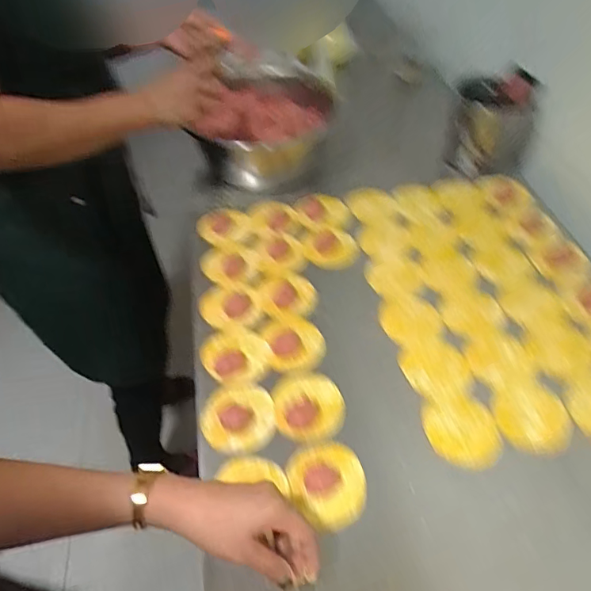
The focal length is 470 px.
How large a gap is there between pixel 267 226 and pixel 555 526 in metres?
0.532

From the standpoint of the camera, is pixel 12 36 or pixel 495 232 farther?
pixel 495 232

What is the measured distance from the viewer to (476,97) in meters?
0.803

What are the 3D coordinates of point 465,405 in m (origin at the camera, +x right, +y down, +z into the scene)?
(0.202, 0.130, 0.561)

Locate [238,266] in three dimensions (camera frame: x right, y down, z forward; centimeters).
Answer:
(-8.4, -4.3, 70.3)

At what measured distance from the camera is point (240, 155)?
76.2cm

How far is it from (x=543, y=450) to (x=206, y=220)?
57.3 cm

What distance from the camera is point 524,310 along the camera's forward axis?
66.2 cm

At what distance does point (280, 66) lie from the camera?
3.105ft

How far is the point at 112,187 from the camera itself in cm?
67.6

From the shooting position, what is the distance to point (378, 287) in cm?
67.7

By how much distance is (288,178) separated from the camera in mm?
847

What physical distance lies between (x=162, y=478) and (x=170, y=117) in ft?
1.950

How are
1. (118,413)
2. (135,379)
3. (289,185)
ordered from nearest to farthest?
(289,185)
(135,379)
(118,413)

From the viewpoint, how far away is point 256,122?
31.56 inches

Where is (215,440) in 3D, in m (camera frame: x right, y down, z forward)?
(-0.091, 0.164, 0.537)

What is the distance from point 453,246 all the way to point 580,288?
7.24 inches

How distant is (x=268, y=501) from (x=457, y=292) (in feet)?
1.385

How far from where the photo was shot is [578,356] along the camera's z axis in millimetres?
606

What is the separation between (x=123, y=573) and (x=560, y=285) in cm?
102.9

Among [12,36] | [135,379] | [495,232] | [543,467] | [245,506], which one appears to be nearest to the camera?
[245,506]

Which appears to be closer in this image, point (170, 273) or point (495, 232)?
point (495, 232)

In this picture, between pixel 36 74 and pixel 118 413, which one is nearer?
pixel 36 74
